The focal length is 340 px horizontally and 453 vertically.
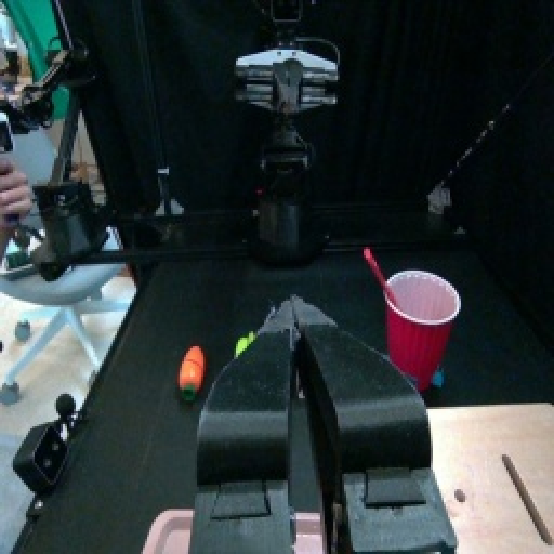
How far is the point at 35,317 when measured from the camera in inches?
66.23

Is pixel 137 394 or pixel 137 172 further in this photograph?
pixel 137 172

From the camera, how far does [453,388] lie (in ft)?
1.617

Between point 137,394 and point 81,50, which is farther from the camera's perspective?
point 81,50

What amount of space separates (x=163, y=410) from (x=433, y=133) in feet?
2.559

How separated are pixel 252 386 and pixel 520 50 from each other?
0.793m

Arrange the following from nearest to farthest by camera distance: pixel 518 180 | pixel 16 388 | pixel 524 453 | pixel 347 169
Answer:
1. pixel 524 453
2. pixel 518 180
3. pixel 347 169
4. pixel 16 388

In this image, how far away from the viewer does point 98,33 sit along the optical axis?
0.755 meters

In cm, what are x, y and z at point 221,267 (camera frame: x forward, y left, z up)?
(75.4, 12.7, 1.4)

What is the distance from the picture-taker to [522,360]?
0.530 m

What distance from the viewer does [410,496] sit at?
2.82 inches

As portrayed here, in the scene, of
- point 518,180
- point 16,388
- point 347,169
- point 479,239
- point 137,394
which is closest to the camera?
point 137,394

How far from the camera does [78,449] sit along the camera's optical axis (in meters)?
0.443

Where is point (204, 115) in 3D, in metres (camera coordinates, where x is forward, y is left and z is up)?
(0.822, 0.181, 0.291)

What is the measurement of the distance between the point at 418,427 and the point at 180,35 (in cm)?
84.7

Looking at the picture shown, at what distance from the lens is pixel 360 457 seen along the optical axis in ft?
0.237

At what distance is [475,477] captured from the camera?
0.286 metres

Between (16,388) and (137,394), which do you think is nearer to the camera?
(137,394)

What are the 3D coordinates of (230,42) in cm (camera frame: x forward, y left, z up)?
(76.5, 11.0, 39.7)

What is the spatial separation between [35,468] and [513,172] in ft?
2.766

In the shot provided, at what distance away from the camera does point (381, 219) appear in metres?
0.889

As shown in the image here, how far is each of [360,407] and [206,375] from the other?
47.4 cm

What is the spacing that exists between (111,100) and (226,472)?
910mm
